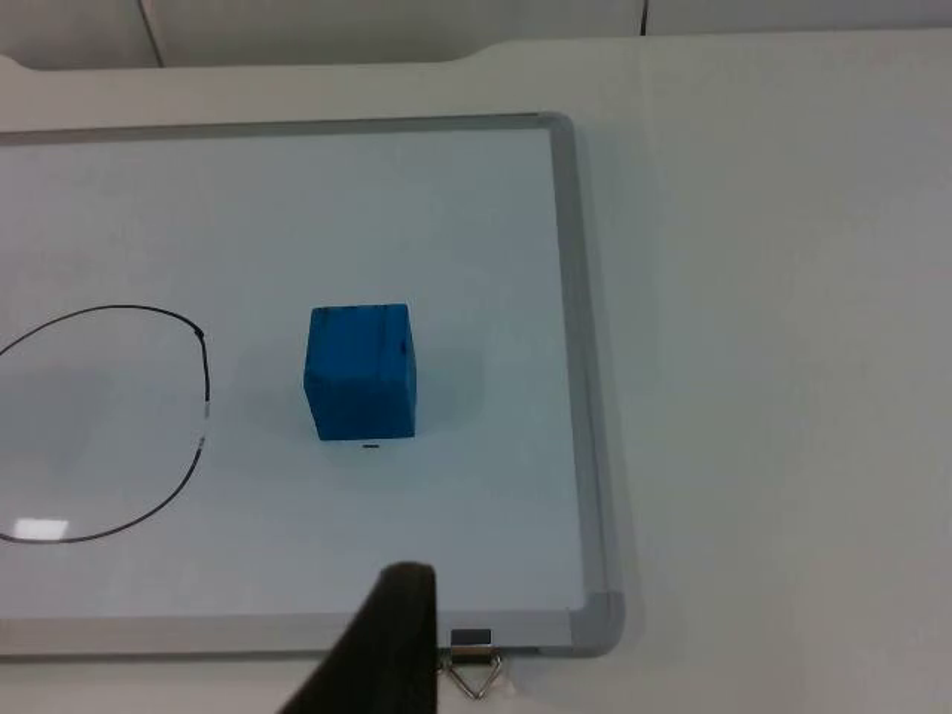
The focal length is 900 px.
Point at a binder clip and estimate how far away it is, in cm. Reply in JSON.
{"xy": [472, 667], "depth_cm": 39.0}
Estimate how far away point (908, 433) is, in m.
0.453
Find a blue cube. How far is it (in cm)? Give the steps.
Location: (362, 372)
Endpoints: (356, 305), (362, 439)
Span in pixels = sqrt((362 - 356)^2 + (439 - 305)^2) = 134 px
True span ≈ 6.7 cm
Distance = focal length * true span / span in pixels = 900 * 6.7 / 134 = 45.0 cm
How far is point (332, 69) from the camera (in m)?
0.696
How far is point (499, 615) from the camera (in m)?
0.398
